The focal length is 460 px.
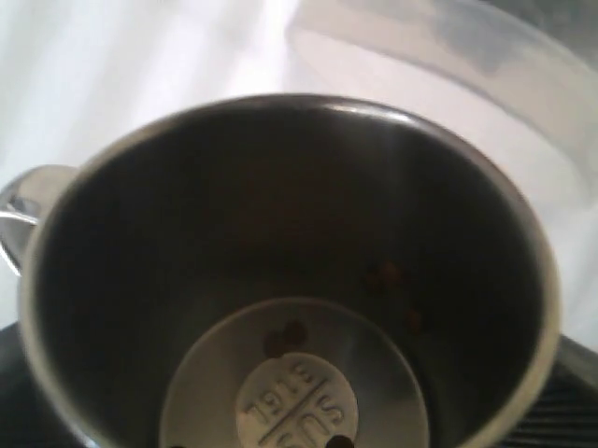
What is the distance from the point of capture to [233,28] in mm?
567

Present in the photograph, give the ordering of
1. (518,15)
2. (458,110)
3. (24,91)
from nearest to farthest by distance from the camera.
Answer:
(518,15), (458,110), (24,91)

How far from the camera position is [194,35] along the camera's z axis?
1.877ft

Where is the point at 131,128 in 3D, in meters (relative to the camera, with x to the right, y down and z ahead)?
(-0.211, -0.095, 0.586)

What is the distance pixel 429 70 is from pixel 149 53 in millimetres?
342

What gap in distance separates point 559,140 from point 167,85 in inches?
18.55

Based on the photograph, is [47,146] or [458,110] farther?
[47,146]

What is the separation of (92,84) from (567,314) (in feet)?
2.10

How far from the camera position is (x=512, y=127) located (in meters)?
0.54

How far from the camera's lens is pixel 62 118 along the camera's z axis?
0.59 metres

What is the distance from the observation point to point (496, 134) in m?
0.54

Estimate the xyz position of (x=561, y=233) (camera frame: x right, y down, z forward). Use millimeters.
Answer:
(305, 35, 537)

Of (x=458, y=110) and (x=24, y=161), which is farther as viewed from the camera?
(x=24, y=161)

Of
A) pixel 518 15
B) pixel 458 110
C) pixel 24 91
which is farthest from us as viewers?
pixel 24 91

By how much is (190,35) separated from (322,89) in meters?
0.18

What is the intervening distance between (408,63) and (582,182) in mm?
241

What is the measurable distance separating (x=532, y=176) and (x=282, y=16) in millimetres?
351

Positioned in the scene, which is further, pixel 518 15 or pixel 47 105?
pixel 47 105

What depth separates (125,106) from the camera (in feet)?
1.92

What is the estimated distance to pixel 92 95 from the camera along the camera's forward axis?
58.8 centimetres

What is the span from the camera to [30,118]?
59.6 cm

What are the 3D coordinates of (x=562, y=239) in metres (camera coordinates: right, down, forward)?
(0.306, 0.042, 0.537)

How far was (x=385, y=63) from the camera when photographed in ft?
1.80
